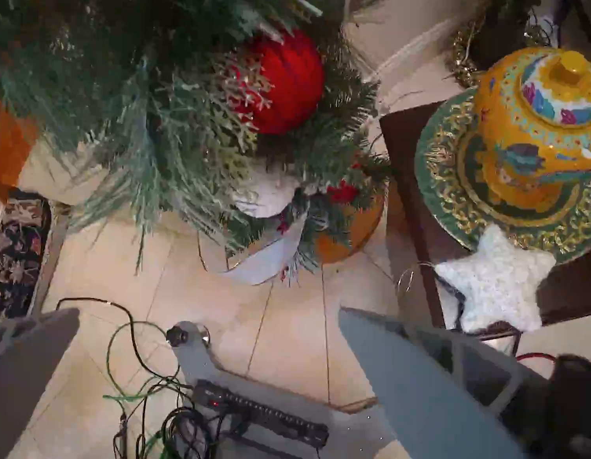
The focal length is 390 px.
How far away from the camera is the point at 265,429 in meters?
1.002

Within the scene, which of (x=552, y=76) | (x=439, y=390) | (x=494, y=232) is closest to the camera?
(x=439, y=390)

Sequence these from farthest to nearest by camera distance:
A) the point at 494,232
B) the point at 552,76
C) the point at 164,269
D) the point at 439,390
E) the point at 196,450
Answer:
the point at 164,269 → the point at 196,450 → the point at 494,232 → the point at 552,76 → the point at 439,390

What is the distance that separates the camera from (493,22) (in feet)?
3.586

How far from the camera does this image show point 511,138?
1.197 feet

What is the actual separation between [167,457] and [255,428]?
11.25 inches

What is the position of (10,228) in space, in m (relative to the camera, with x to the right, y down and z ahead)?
(-1.184, 0.005, 1.379)

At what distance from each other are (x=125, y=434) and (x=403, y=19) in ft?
5.214

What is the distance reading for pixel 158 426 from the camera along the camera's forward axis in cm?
114.1

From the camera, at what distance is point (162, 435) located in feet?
3.398

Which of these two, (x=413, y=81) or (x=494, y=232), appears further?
(x=413, y=81)

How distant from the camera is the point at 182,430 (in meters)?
1.045

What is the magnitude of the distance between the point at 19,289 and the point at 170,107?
155.4cm

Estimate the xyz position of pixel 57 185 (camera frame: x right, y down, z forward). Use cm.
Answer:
(-94.7, -17.2, 137.6)

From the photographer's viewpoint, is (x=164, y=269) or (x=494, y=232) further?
(x=164, y=269)

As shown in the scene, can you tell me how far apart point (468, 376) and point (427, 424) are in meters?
0.013

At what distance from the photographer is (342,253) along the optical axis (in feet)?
3.664

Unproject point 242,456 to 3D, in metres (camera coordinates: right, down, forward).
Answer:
(-0.119, 0.579, 0.948)

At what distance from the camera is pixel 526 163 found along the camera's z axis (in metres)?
0.364

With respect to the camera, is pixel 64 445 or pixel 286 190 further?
pixel 64 445

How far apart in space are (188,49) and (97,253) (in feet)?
4.722

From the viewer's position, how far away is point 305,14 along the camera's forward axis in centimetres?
20.8

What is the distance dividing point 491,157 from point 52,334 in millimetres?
536
